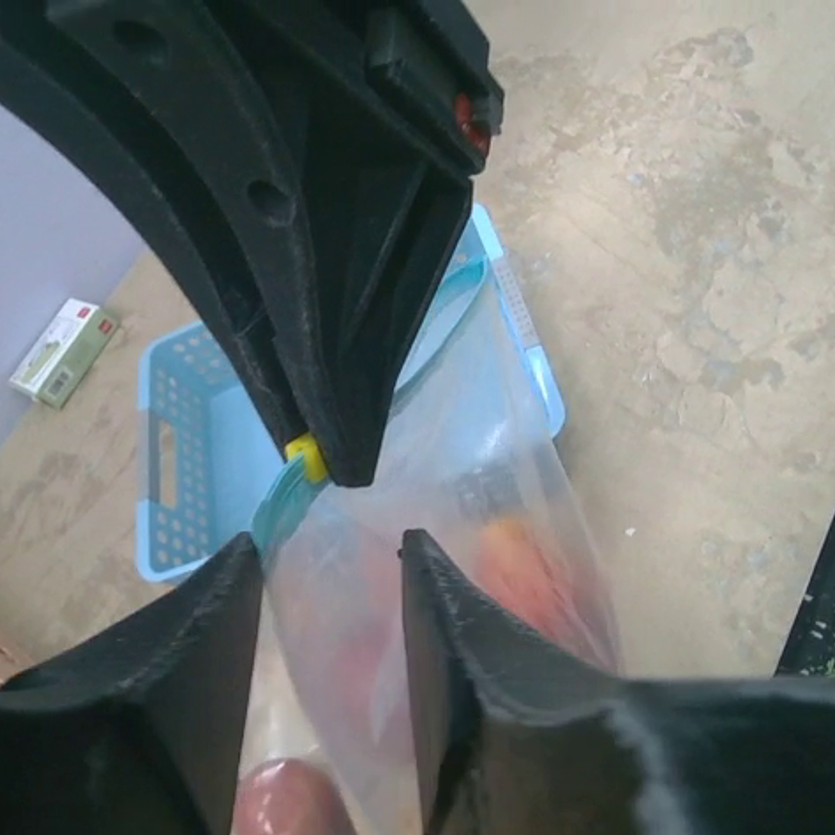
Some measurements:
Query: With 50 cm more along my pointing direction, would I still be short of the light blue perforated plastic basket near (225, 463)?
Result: No.
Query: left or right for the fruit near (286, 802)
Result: Left.
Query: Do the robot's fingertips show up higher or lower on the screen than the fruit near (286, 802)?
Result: Higher.
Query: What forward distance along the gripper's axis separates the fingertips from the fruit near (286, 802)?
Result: Roughly 22 mm.
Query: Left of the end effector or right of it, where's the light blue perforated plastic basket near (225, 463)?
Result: Left.
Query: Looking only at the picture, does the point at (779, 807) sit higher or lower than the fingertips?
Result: Lower.
